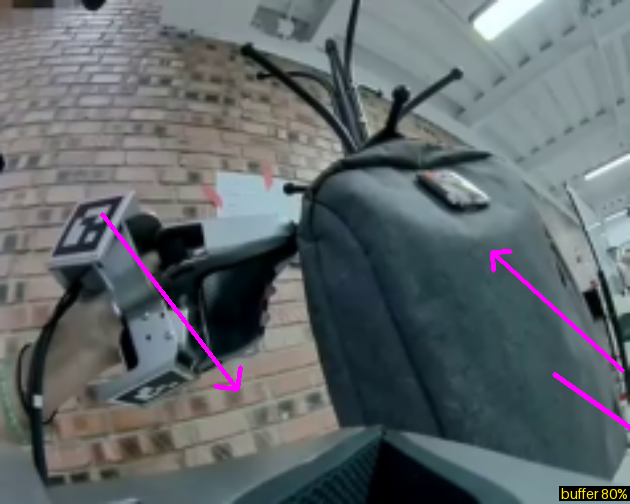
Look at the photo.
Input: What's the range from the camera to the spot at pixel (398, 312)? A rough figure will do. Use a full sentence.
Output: Looking through the camera, the spot at pixel (398, 312) is about 15 cm away.
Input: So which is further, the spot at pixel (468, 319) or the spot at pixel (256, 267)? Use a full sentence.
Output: Comparing the spot at pixel (256, 267) and the spot at pixel (468, 319), the more distant object is the spot at pixel (256, 267).
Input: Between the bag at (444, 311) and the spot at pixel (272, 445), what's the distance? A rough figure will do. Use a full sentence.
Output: The distance of the bag at (444, 311) from the spot at pixel (272, 445) is about 62 cm.
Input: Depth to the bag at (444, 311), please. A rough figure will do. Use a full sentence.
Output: Relative to the camera, the bag at (444, 311) sits at a depth of 14 cm.
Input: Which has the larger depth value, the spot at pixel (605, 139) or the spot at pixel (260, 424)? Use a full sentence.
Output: Between the spot at pixel (605, 139) and the spot at pixel (260, 424), the one lying at greater depth is the spot at pixel (605, 139).
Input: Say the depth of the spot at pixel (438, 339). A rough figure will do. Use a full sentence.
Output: Relative to the camera, the spot at pixel (438, 339) sits at a depth of 13 cm.
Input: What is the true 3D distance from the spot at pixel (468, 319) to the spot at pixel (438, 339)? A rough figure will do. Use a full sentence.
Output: The distance of the spot at pixel (468, 319) from the spot at pixel (438, 339) is about 2 cm.
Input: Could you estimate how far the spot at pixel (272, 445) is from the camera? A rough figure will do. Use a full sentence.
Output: The spot at pixel (272, 445) lies at roughly 55 cm from the camera.
